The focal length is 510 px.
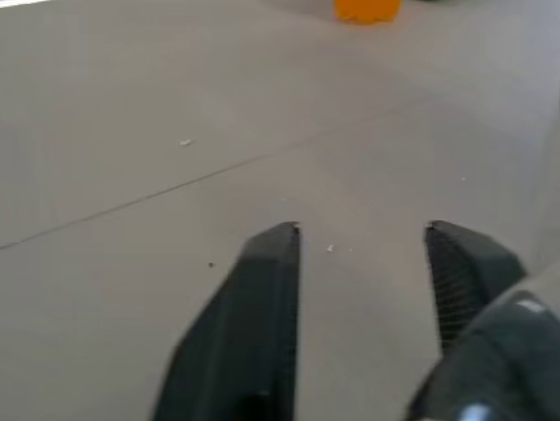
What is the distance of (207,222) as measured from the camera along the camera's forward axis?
0.21 metres

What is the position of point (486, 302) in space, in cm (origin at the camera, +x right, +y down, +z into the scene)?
(2.8, 1.3, 6.9)

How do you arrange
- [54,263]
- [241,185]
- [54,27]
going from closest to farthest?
[54,263]
[241,185]
[54,27]

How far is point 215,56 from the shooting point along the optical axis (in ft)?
1.24

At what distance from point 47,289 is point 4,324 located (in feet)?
0.06

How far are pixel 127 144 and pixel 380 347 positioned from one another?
0.589ft

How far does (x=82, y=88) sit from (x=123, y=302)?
0.668 feet

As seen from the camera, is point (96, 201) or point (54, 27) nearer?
point (96, 201)

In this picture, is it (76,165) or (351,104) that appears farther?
(351,104)

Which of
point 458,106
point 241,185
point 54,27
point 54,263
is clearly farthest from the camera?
point 54,27

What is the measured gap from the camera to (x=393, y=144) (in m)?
0.26

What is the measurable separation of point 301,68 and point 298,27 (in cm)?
9.7

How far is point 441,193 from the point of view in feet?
0.73

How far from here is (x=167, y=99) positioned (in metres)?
0.32

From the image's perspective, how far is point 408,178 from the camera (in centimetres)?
23.4

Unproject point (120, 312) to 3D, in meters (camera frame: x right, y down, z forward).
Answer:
(-0.052, 0.034, 0.172)

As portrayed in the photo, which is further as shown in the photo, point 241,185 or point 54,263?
point 241,185

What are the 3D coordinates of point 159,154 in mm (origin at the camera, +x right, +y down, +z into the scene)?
(-60, -28, 260)

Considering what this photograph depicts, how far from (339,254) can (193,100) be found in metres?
0.17

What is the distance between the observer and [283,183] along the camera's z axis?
0.769 ft

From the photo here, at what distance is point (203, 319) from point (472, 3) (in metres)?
0.52

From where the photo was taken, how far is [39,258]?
19.7 cm

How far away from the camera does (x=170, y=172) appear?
0.25m
